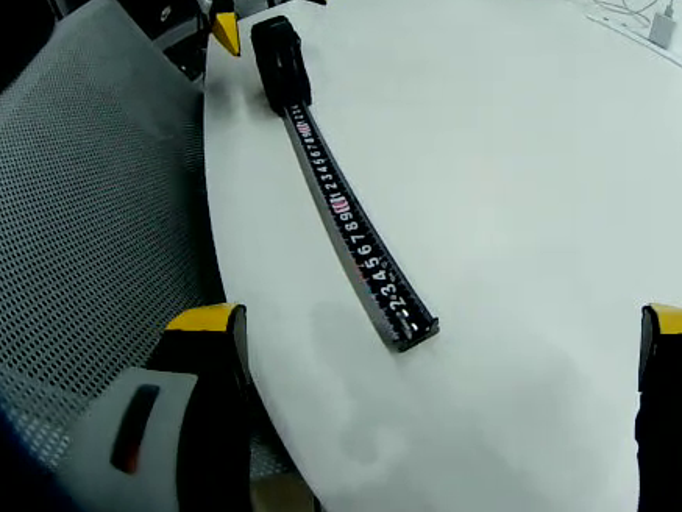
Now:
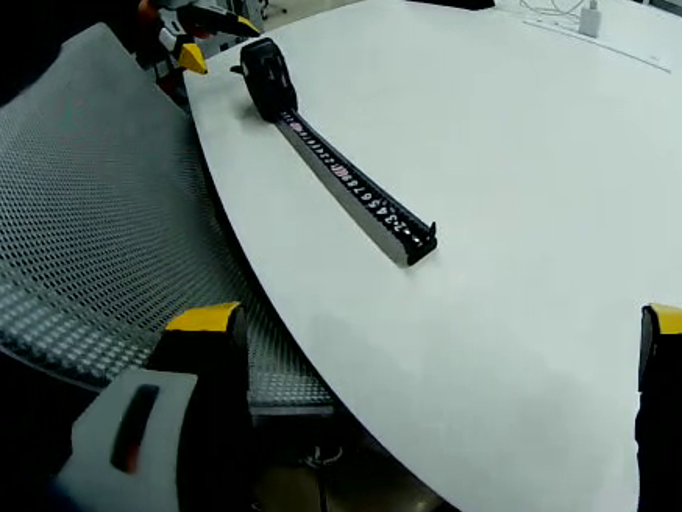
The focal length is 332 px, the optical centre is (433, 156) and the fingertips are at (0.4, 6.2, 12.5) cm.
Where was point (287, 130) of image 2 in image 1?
[293, 130]
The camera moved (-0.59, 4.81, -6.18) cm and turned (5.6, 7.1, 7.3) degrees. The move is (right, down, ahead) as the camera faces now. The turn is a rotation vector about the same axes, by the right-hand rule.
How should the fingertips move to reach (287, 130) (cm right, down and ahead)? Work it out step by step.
Same point in image 1: (293, 130)
Lens distortion: small
With the camera's turn undone = (293, 130) rotated by (-5.6, -7.1, -7.3) degrees = (241, 184)
Parallax in y = 184 - 130 = 54 px
Pixels from centre = 184 - 156 = 28 px
Depth = (focal length · move down - pixels from centre · move ahead) / parallax = (332 · 4.81 - 28 · (-6.18)) / 54 = (1596.92 - (-173.04)) / 54 = 1769.96 / 54 = 32.8 cm
Right of the camera ≈ -15.5 cm
Down from the camera ≈ -2.7 cm
Offset = (right, down, depth) - fingertips = (-15.5, -2.7, 32.8) - (0.4, 6.2, 12.5) = (-15.9, -8.9, 20.3) cm
If I closed now, would that point be between the fingertips? no
